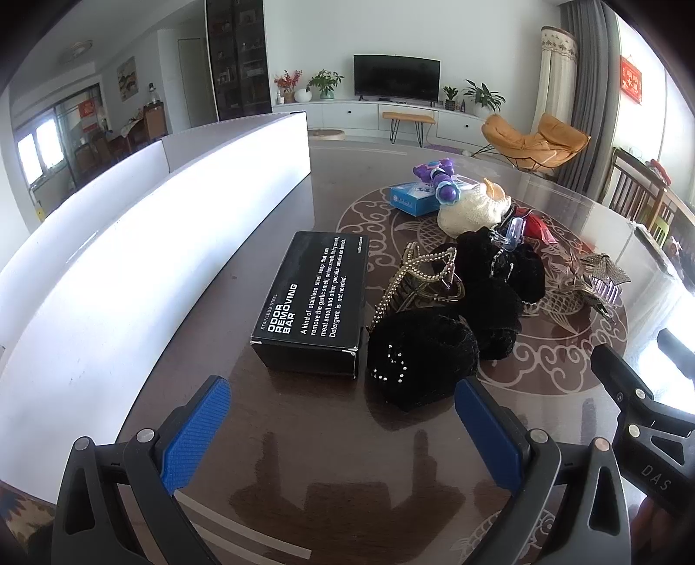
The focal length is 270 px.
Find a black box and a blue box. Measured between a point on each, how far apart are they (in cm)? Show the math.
Black box: pixel (314, 301), depth ~ 15.5 cm
Blue box: pixel (411, 198), depth ~ 26.6 cm
Difference across the image ~ 14.3 cm
Depth difference = 26.6 - 15.5 = 11.1 cm
Distance = sqrt(difference across the image**2 + depth difference**2) = sqrt(14.3**2 + 11.1**2) = 18.1 cm
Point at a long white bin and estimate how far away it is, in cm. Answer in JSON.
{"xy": [143, 243], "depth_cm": 13.6}
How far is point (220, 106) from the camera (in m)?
2.521
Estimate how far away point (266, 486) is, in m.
0.115
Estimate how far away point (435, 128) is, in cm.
217.1
